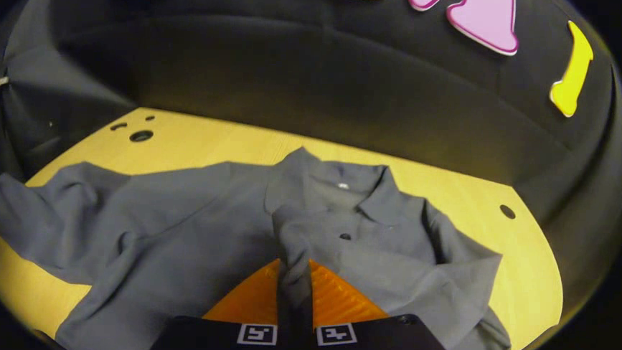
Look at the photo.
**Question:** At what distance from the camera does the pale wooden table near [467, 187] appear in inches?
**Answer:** 18 in

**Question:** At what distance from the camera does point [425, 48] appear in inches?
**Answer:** 11 in

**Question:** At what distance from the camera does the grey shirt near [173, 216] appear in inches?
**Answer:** 10 in

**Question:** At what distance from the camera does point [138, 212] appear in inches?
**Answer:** 9 in

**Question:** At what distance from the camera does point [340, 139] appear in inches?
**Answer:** 19 in

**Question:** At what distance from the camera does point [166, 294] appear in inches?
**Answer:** 6 in

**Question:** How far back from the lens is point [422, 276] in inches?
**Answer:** 8 in

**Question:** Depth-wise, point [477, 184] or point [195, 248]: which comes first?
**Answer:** Point [195, 248]

